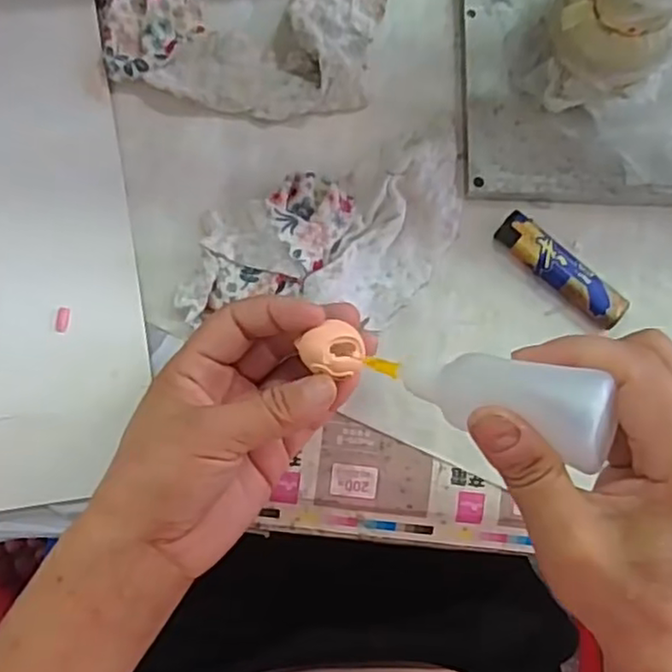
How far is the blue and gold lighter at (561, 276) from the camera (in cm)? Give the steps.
Edges: (503, 222), (619, 320)
True size: about 8.1 cm
Apparent size = sqrt((619 - 503)^2 + (320 - 222)^2) = 152 px
Focal length: about 680 px
Distance = focal length * true size / apparent size = 680 * 8.1 / 152 = 36.2 cm
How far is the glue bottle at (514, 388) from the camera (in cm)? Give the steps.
Edges: (365, 359), (610, 444)
True size: about 9.7 cm
Apparent size = sqrt((610 - 365)^2 + (444 - 359)^2) = 259 px
Distance = focal length * true size / apparent size = 680 * 9.7 / 259 = 25.5 cm
